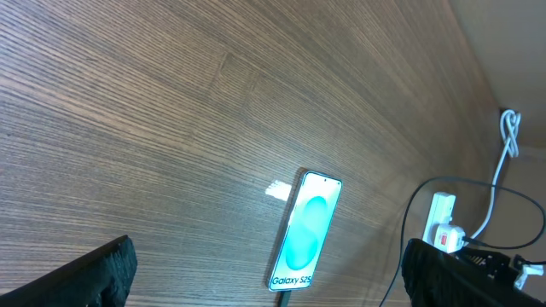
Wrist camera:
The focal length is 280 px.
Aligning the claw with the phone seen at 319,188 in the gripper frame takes 6cm right and 11cm down.
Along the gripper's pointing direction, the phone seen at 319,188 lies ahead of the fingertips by 21cm.
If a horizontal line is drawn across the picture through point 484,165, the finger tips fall below it.
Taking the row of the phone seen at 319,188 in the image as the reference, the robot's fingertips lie below it.
